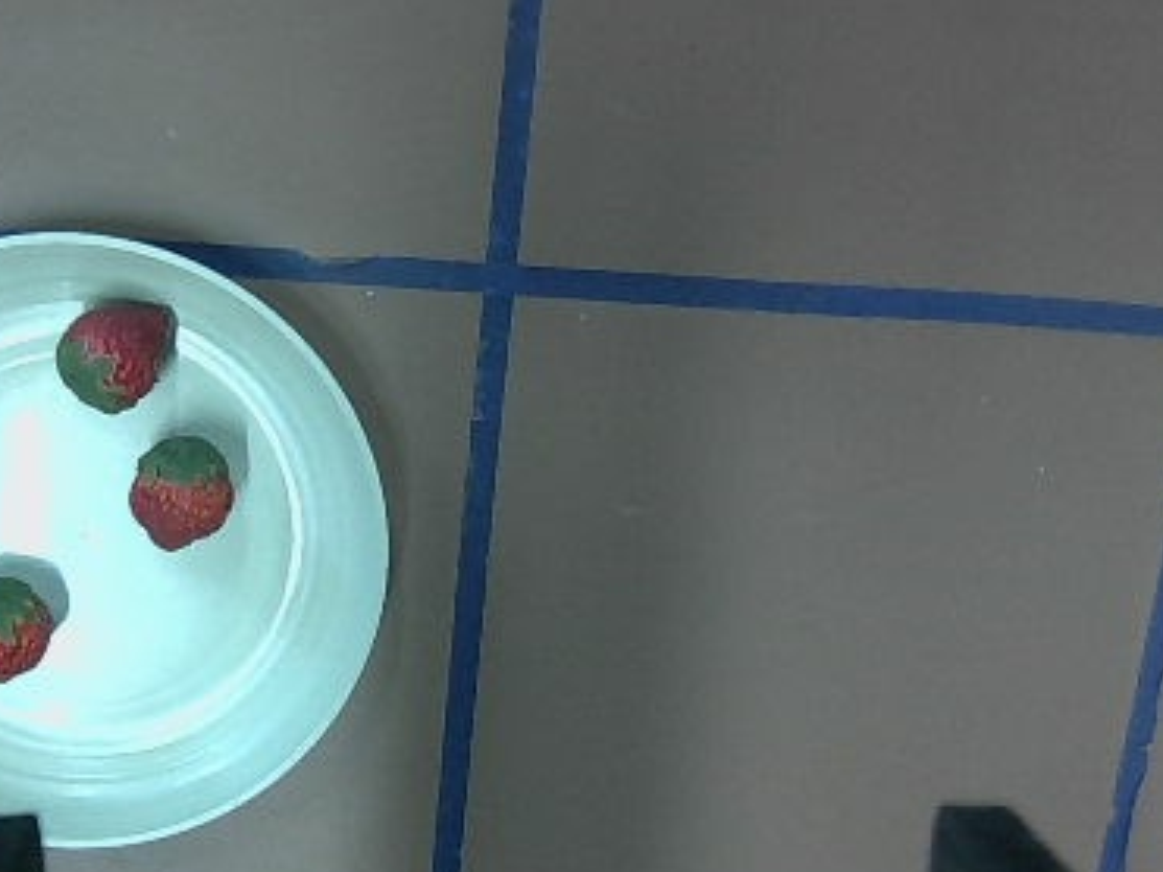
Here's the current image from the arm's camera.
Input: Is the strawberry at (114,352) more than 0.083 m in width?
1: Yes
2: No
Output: 2
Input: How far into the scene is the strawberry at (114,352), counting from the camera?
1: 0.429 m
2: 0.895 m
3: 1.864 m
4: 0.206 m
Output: 1
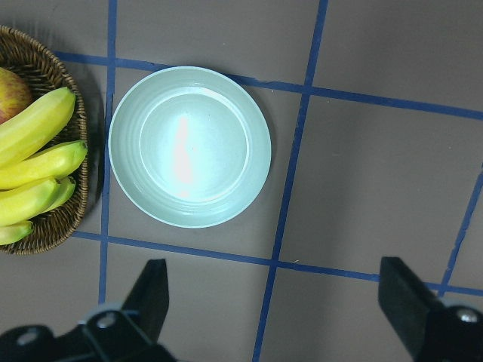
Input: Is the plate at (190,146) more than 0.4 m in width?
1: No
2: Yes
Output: 1
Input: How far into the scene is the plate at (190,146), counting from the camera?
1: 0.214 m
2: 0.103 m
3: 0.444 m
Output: 3
